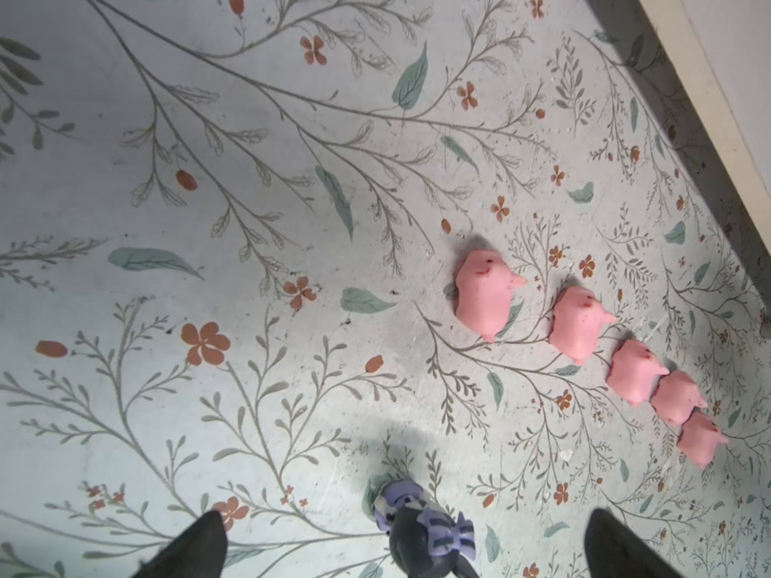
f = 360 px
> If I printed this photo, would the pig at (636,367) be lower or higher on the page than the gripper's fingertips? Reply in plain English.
The pig at (636,367) is higher in the photo.
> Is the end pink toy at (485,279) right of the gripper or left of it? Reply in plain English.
To center on the end pink toy at (485,279), the arm must translate right.
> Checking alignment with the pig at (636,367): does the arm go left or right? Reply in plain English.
For alignment with the pig at (636,367), the direction of travel is right.
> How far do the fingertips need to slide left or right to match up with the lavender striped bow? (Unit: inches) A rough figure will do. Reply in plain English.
The horizontal offset in the image from the tool tip to the lavender striped bow is 1 in to the right.
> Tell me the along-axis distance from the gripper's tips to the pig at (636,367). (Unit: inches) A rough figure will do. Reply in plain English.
The fingertips would come level with the pig at (636,367) after a forward move of 7 in.
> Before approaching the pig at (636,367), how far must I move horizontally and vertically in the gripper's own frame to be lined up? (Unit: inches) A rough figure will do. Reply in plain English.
The alignment correction needed for the pig at (636,367) in the gripper's own frame is 7 in to the right and 3 in down.
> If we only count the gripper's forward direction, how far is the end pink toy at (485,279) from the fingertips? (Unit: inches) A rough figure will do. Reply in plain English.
Moving straight along its axis, the tool tip reaches the level of the end pink toy at (485,279) after 5 in.
